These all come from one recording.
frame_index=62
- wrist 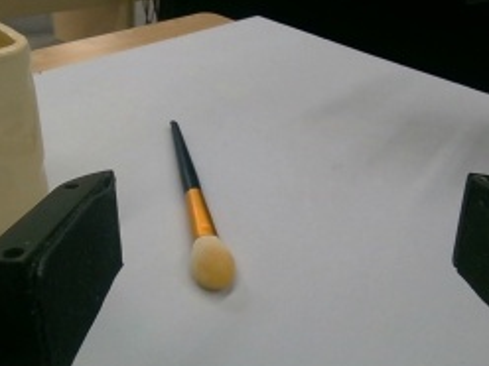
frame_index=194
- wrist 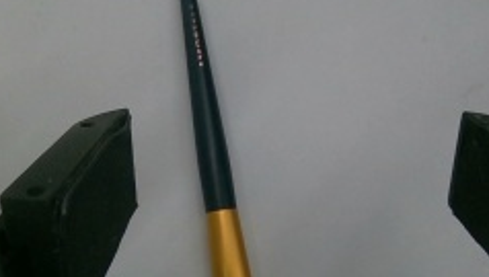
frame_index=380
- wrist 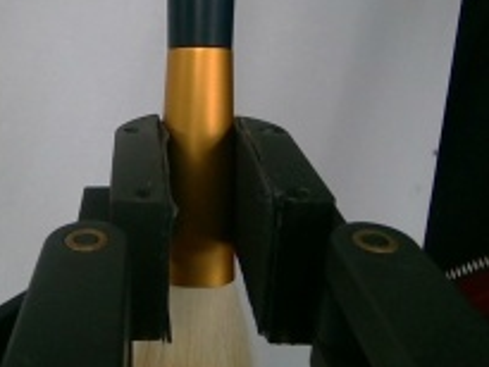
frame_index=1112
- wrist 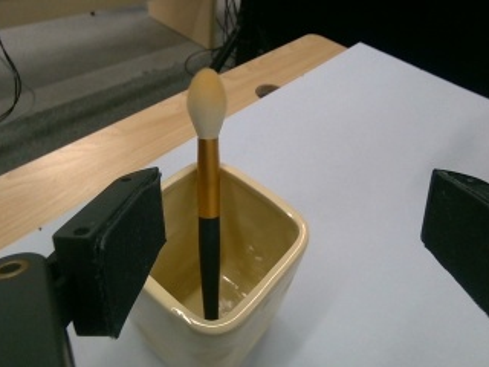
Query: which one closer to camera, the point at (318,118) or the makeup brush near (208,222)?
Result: The makeup brush near (208,222)
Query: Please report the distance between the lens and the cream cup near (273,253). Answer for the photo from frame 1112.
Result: Around 8.2 in
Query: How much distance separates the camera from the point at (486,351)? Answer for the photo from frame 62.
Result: Around 9.3 in
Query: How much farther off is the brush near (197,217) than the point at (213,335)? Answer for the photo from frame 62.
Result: Around 2.2 in
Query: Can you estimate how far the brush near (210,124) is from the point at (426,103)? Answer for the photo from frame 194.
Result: Around 4.1 in
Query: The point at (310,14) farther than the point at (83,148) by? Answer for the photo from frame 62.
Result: Around 25.6 in
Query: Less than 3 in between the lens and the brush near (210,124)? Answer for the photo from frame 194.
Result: Nope
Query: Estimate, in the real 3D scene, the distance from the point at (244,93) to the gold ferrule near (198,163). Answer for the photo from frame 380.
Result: Around 5.6 in
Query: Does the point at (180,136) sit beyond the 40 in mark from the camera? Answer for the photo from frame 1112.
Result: Nope
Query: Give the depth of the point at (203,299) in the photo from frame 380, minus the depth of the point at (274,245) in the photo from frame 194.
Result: -3.7 in
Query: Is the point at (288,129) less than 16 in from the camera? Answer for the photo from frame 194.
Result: Yep
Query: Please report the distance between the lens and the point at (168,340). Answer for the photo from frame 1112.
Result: Around 6.7 in
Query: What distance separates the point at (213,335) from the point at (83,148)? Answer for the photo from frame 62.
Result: Around 7.5 in
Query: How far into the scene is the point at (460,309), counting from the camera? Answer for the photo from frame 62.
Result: Around 10.2 in
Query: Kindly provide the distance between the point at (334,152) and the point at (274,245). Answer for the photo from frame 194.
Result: Around 1.9 in
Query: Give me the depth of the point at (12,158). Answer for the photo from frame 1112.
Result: Around 48.9 in
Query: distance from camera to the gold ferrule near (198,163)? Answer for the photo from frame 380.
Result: Around 3.3 in
